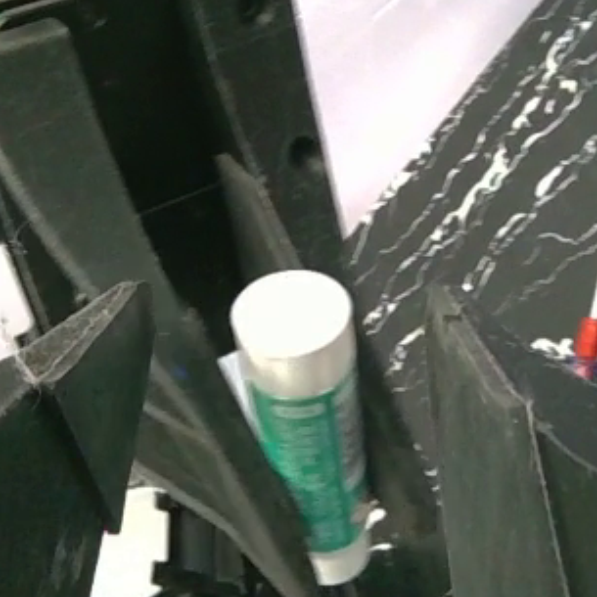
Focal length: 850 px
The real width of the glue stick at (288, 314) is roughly 19 mm.
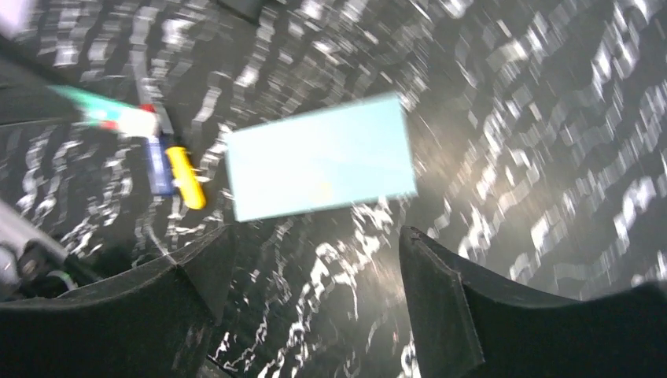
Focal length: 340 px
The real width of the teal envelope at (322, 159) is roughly 114 mm.
